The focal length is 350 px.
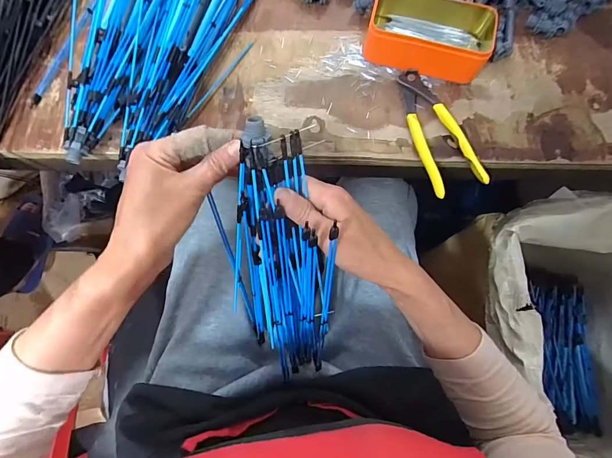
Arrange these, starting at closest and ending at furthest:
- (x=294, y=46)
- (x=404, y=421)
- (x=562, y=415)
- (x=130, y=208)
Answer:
(x=130, y=208)
(x=404, y=421)
(x=294, y=46)
(x=562, y=415)

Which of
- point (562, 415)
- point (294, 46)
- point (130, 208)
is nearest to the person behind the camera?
point (130, 208)

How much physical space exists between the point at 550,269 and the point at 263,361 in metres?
0.634

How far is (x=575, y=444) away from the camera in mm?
652

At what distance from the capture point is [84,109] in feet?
1.223

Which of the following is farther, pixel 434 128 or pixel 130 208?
pixel 434 128

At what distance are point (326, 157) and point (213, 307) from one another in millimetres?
233

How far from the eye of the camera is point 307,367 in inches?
18.00

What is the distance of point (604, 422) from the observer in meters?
0.624

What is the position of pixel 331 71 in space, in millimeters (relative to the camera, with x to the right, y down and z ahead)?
(31, -196, 436)

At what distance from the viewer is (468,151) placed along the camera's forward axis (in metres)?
0.393

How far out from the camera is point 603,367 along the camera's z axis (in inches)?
26.37

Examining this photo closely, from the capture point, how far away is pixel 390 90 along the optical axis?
0.432m

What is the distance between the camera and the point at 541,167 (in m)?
0.407

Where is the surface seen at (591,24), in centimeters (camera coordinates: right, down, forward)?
(37.1, -26.6, 45.5)

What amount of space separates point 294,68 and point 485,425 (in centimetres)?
45.0

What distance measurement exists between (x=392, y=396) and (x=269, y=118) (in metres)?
0.355

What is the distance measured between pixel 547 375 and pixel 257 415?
579 mm

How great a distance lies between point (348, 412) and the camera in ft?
1.354

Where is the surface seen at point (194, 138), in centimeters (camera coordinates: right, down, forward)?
(-8.6, -7.0, 27.1)

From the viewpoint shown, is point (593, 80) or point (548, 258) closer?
point (593, 80)

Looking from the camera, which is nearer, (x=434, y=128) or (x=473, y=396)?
(x=473, y=396)

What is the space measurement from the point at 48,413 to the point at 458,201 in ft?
2.500
